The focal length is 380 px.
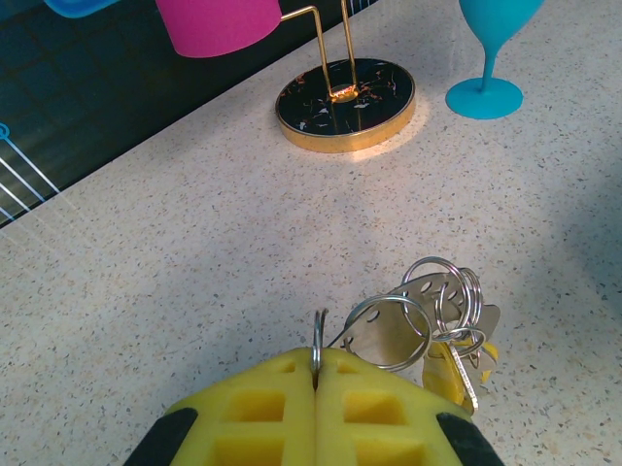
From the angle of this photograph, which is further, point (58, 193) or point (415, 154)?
point (58, 193)

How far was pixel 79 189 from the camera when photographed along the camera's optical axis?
436mm

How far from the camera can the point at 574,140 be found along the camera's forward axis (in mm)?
337

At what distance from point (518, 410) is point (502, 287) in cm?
8.1

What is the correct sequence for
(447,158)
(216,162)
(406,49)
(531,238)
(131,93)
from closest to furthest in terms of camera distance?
1. (531,238)
2. (447,158)
3. (216,162)
4. (131,93)
5. (406,49)

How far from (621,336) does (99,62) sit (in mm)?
523

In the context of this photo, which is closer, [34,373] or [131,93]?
[34,373]

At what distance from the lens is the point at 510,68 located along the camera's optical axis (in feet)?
1.386

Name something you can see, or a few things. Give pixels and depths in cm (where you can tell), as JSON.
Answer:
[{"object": "speckled table", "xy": [195, 272], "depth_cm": 32.6}, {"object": "keys", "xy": [432, 316]}, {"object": "yellow tag", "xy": [455, 368]}, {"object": "pink glass", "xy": [216, 21]}, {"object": "thin silver keyring", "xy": [318, 334]}, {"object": "teal glass", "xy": [499, 17]}]

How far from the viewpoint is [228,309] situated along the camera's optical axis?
0.296m

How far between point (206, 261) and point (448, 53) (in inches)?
15.17

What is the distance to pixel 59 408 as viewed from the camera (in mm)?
271

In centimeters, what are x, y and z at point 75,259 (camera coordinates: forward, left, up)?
(36.5, 22.9, -2.7)

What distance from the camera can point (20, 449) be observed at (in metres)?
0.258

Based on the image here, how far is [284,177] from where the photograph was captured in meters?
0.381

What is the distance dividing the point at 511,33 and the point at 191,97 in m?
0.376

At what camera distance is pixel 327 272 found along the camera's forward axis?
0.985ft

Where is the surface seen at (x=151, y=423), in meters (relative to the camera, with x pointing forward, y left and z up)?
(0.252, 0.107, -0.129)
